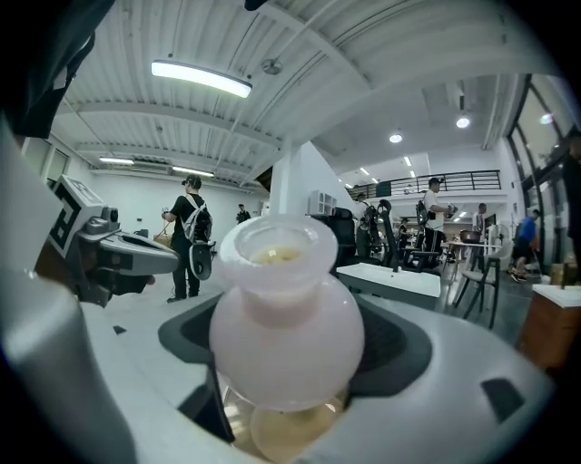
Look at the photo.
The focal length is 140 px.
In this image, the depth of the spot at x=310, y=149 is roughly 358.3 cm.
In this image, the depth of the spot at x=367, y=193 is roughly 622.3 cm.
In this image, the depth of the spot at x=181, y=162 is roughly 321.9 cm.
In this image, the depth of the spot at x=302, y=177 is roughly 337.1 cm.
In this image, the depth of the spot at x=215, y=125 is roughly 178.4 cm.
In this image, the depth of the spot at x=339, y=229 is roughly 184.6 cm.
